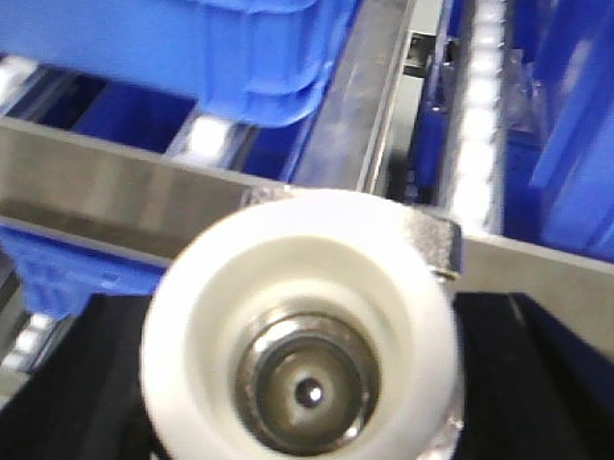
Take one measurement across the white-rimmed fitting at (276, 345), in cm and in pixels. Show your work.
True size ≈ 4.2 cm
Endpoints: (142, 345), (458, 345)
Size in the image = 458 − 142 = 316 px
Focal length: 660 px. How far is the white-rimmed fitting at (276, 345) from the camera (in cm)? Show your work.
Distance from the camera = focal length × true size ÷ size in the image = 660 × 4.2 ÷ 316 = 8.8 cm
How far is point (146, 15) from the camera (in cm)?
38.0
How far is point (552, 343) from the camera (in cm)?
9.3
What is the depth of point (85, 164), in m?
0.395
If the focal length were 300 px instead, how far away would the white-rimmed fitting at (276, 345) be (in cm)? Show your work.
Distance from the camera = focal length × true size ÷ size in the image = 300 × 4.2 ÷ 316 = 4.0 cm
